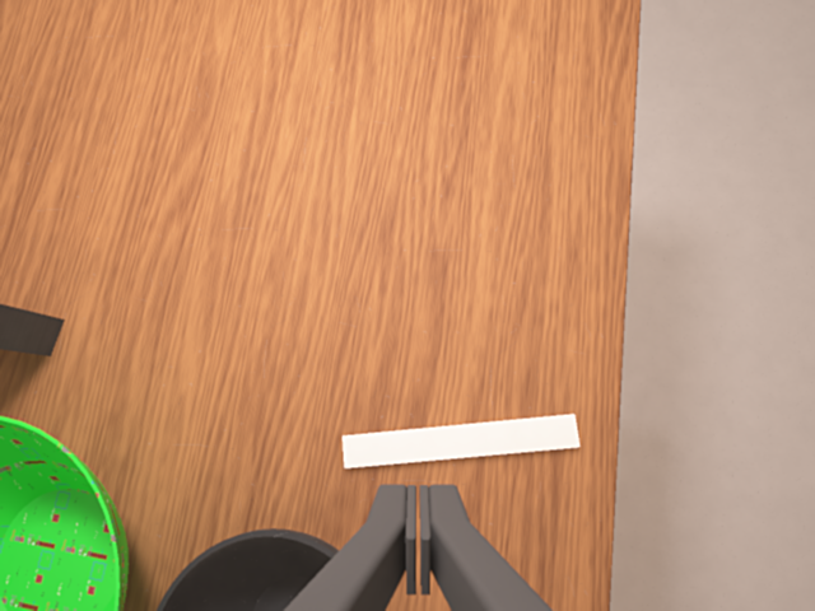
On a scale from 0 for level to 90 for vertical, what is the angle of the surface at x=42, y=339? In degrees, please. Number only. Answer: 90
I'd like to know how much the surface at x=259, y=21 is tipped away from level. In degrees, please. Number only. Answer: 0
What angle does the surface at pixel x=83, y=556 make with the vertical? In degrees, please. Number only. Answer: 90
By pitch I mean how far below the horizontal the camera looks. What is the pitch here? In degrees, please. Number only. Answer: 77
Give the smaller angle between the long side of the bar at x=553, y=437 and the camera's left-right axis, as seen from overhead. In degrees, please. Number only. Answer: 5
